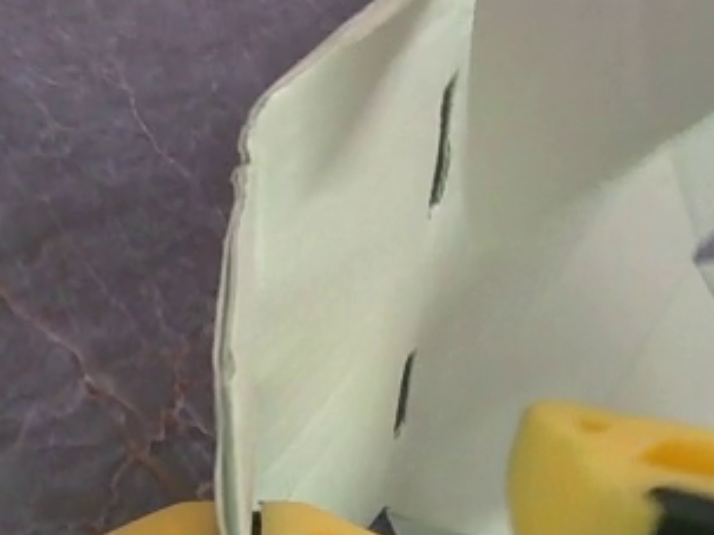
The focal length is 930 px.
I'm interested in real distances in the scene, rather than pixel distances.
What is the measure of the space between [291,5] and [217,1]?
0.019 meters

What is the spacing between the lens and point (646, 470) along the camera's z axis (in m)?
0.112

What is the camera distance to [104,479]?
14.9cm

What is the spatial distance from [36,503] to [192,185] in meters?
0.064

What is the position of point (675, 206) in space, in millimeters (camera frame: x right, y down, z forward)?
(92, -18, 284)

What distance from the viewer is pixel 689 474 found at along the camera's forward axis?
0.110m

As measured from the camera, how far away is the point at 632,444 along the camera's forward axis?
12.0 cm

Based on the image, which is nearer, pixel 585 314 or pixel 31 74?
pixel 31 74

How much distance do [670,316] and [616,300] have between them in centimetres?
2.6

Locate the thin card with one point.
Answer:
(547, 140)

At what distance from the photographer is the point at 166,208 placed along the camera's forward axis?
0.168 meters

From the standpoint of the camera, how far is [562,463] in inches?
4.83

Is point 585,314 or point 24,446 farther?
point 585,314

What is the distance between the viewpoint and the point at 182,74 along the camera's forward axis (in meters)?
0.177

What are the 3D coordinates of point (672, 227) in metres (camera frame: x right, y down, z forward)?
(0.090, -0.012, 0.282)

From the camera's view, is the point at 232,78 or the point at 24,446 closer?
the point at 24,446

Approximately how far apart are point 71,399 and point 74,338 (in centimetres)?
1.0

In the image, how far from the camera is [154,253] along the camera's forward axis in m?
0.164
